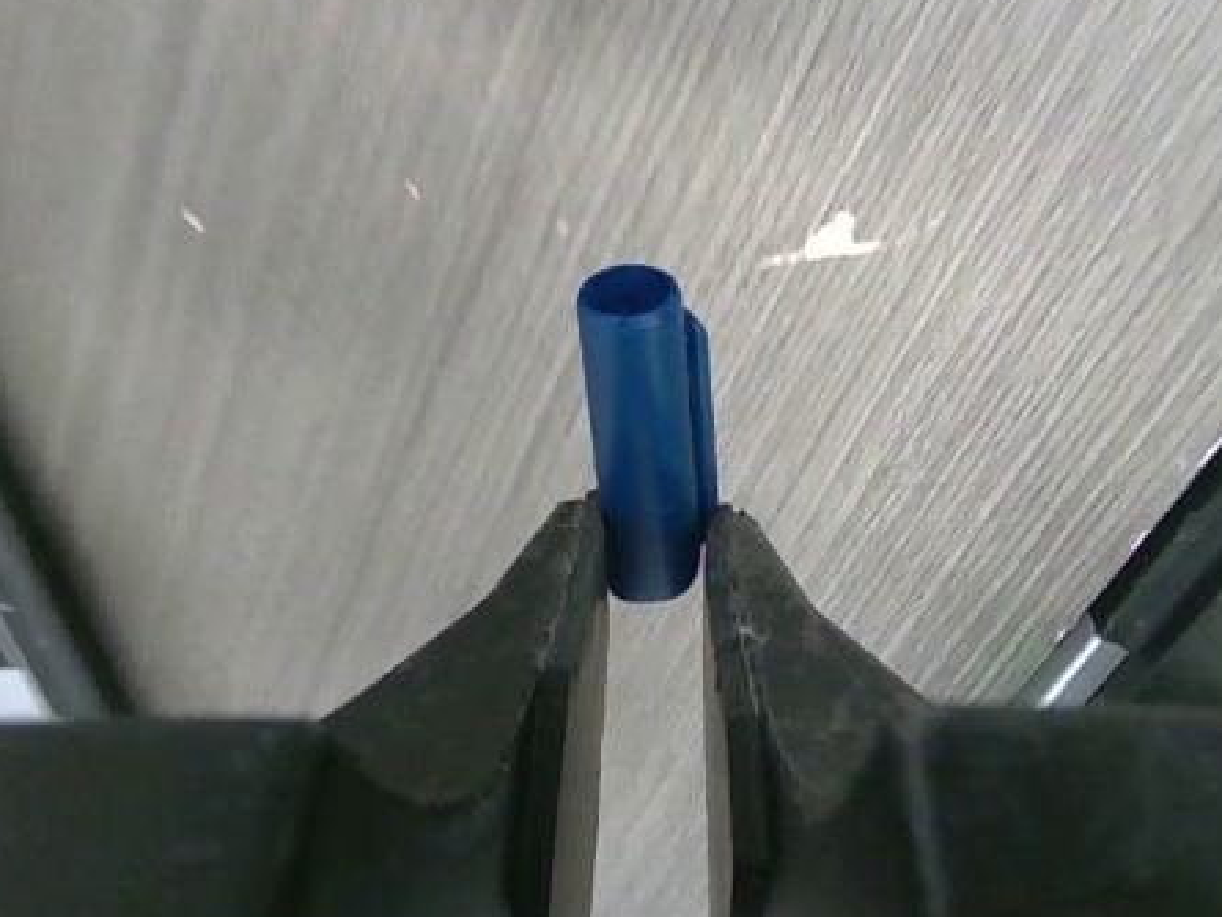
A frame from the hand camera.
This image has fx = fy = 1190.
The blue cap at [638, 421] width?
approximately 1.4 cm
Along the viewing direction, how far away is the blue cap at [638, 421]?
approximately 12.7 cm
